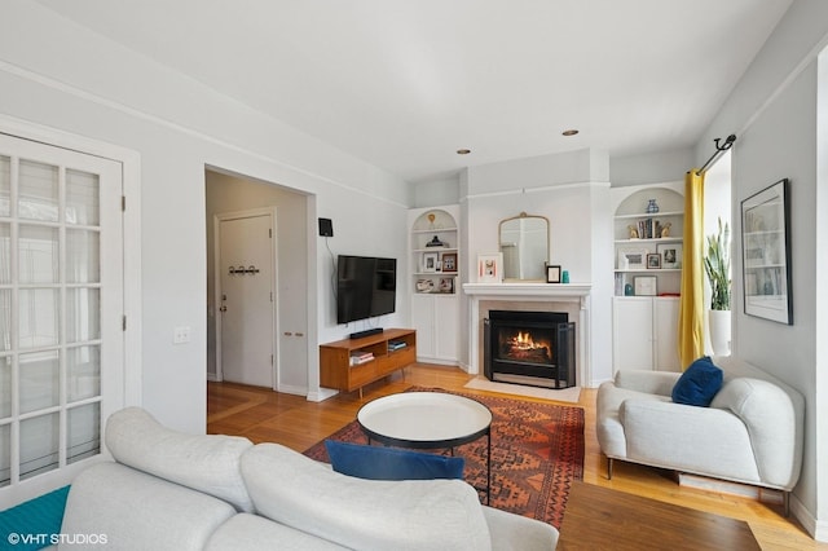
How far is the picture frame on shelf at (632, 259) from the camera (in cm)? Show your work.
Opposite edges: (617, 259), (646, 259)
Actual size ≈ 36.4 cm
Size in the image = 646 - 617 = 29 px
Focal length ≈ 380 px
Depth = focal length * actual size / size in the image = 380 * 36.4 / 29 = 477.0 cm
